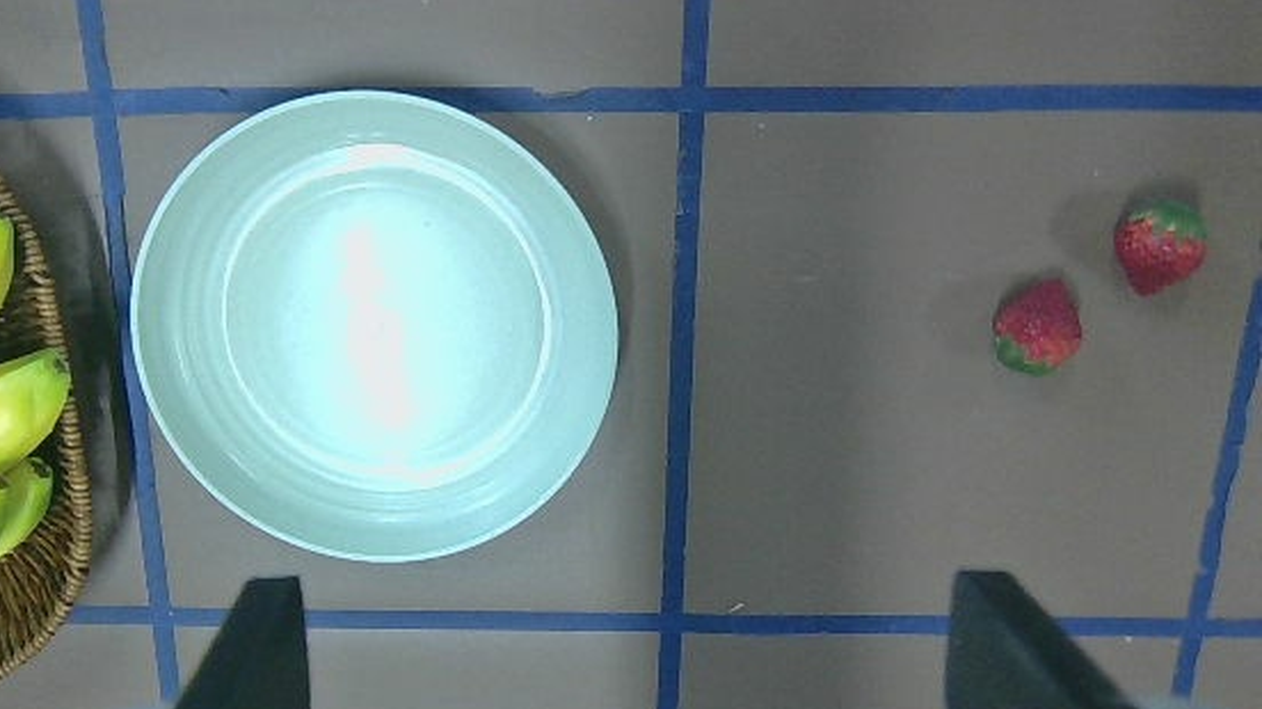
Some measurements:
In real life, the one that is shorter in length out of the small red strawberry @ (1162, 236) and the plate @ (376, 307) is the small red strawberry.
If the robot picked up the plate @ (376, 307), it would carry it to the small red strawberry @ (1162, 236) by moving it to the right in the frame.
